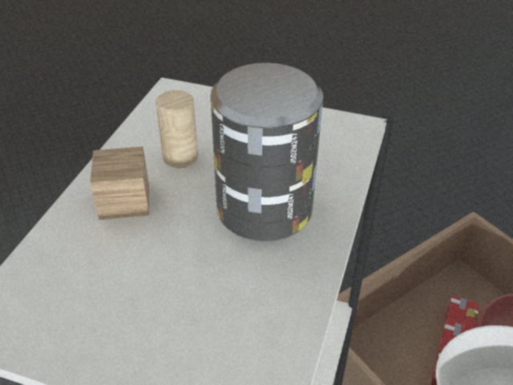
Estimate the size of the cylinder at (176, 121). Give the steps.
Real span: about 6.3 cm
Edge pixels: (173, 91), (181, 166)
Span in the image = sqrt((181 - 173)^2 + (166 - 91)^2) = 75 px
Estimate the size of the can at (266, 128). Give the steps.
Real span: about 12.5 cm
Edge pixels: (266, 63), (266, 241)
Span in the image = 241 - 63 = 178 px
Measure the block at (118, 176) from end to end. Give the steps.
Real span: about 5.3 cm
Edge pixels: (116, 148), (122, 218)
Span in the image = sqrt((122 - 116)^2 + (218 - 148)^2) = 70 px
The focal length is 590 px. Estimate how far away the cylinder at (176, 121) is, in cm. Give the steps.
Depth = focal length * real span / span in the image = 590 * 6.3 / 75 = 49.6 cm
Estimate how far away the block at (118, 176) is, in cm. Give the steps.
Depth = focal length * real span / span in the image = 590 * 5.3 / 70 = 44.7 cm
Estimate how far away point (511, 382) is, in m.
0.87
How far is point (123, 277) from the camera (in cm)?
41.0
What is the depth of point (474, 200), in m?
1.31
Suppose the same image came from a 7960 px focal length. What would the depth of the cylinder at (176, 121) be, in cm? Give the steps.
Depth = focal length * real span / span in the image = 7960 * 6.3 / 75 = 668.6 cm
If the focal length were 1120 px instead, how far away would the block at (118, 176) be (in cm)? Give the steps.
Depth = focal length * real span / span in the image = 1120 * 5.3 / 70 = 84.8 cm
